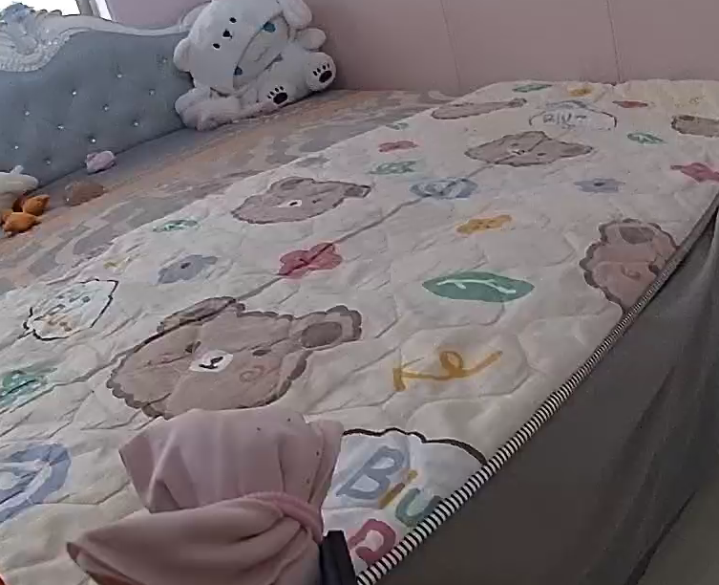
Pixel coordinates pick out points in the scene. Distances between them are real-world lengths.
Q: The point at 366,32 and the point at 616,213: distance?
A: roughly 1717 mm
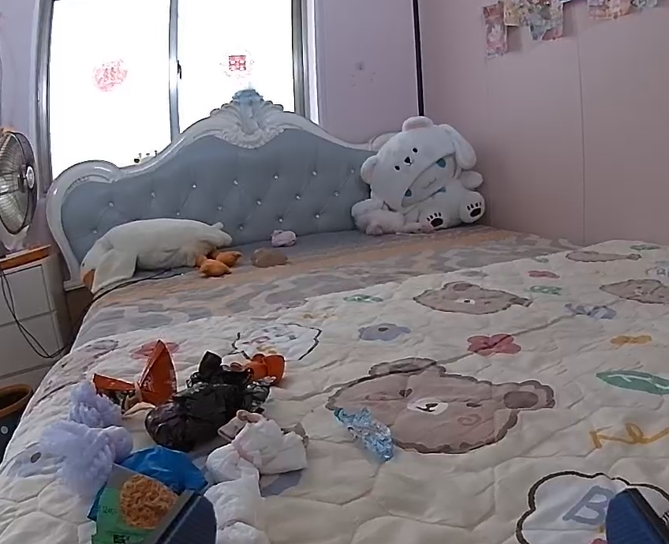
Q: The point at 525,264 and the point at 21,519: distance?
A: roughly 1309 mm
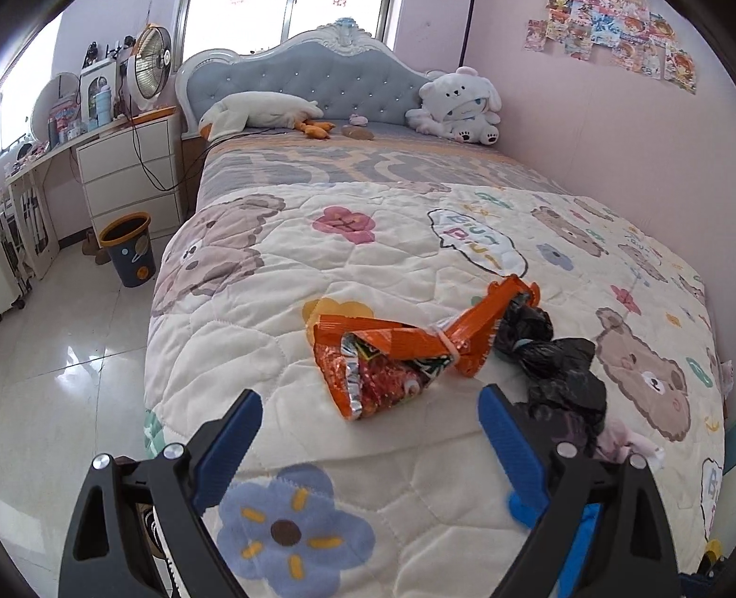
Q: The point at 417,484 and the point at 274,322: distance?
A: roughly 153 mm
